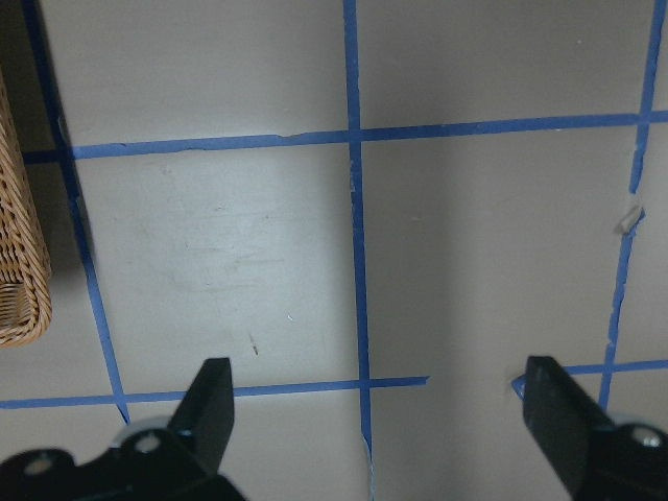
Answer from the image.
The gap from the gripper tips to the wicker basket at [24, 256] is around twelve inches.
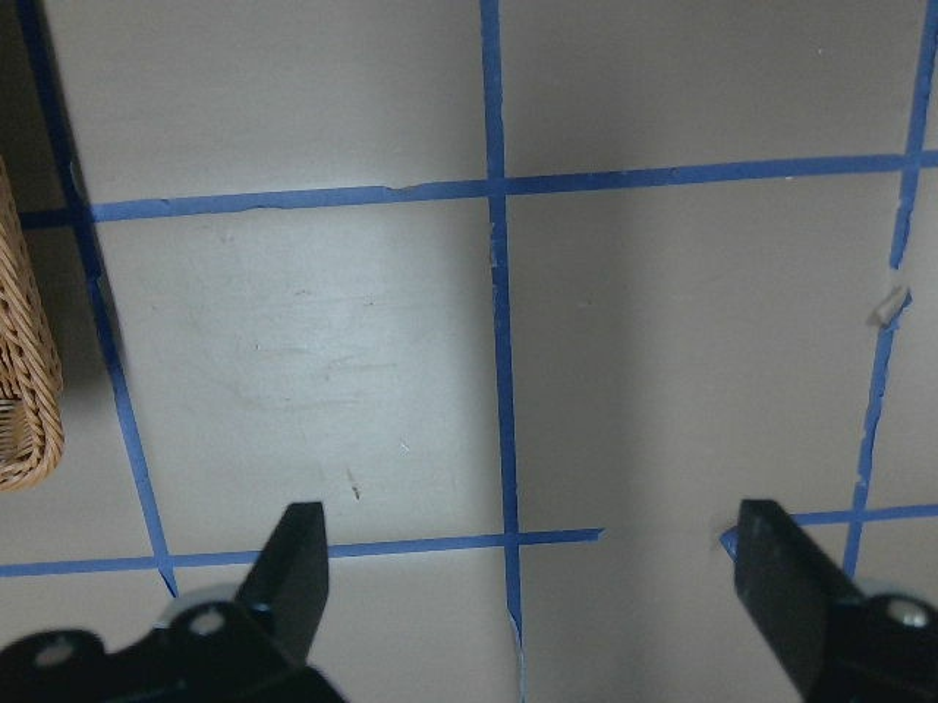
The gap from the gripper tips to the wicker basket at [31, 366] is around twelve inches.
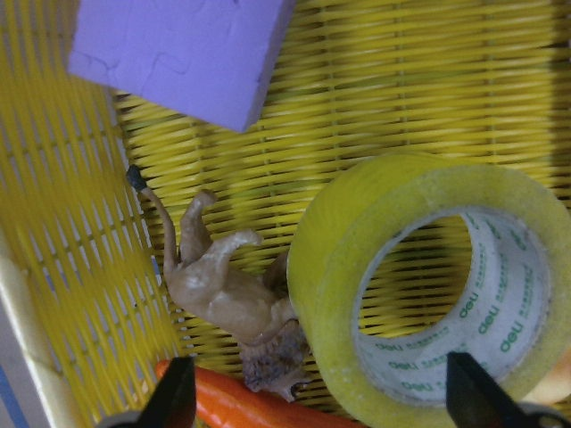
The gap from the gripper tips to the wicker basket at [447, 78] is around five inches.
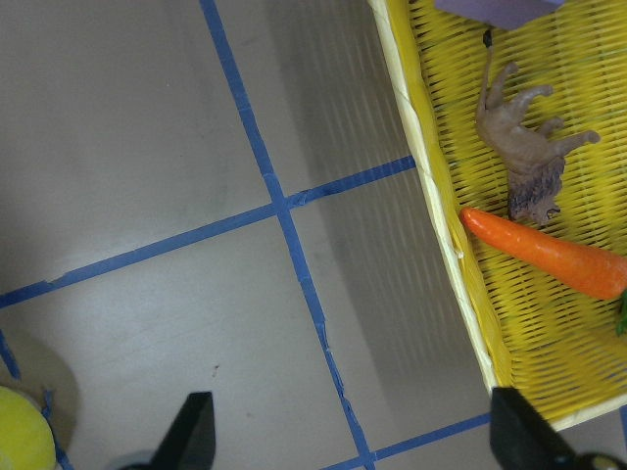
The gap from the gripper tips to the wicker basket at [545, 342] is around eleven inches.
